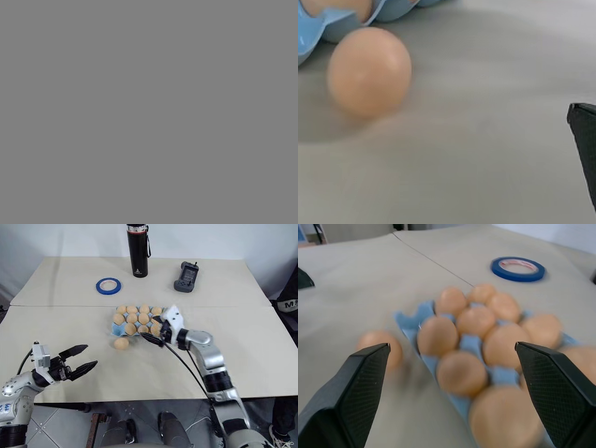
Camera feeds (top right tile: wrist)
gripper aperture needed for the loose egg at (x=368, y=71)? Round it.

4 cm

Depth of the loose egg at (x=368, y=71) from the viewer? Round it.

19 cm

